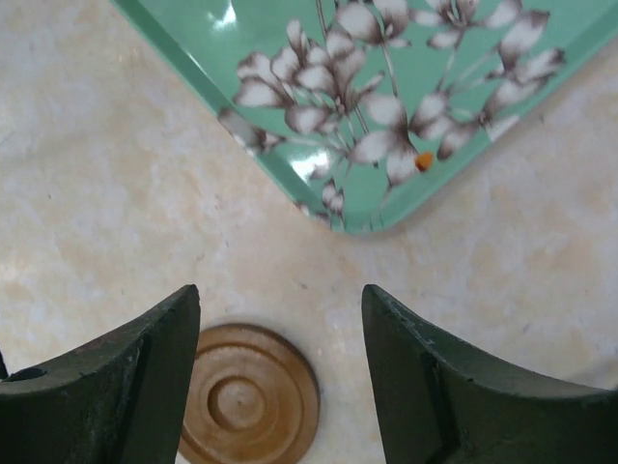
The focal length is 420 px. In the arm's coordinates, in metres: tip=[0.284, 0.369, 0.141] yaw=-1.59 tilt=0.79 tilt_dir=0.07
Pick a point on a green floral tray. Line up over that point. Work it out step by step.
Green floral tray: at (364, 92)
Going straight down, the gripper lands at: (299, 250)
Gap right in the image ≈ 0.038 m
Gap up in the image ≈ 0.098 m
Image right, in the arm's axes = (cos(yaw), sin(yaw)) = (cos(-1.59), sin(-1.59)) = (-0.019, -1.000)
Image up, in the arm's axes = (-sin(yaw), cos(yaw)) = (1.000, -0.019)
Move = gap right · image right + gap up · image up = 0.038 · (-0.019, -1.000) + 0.098 · (1.000, -0.019) = (0.097, -0.040) m
Goal = tip + move = (0.284, 0.369) + (0.097, -0.040) = (0.381, 0.329) m
Distance to move = √(0.097² + (-0.040)²) = 0.105 m
Lined up to begin with (within 0.02 m)? 0.105 ≥ 0.02, so no
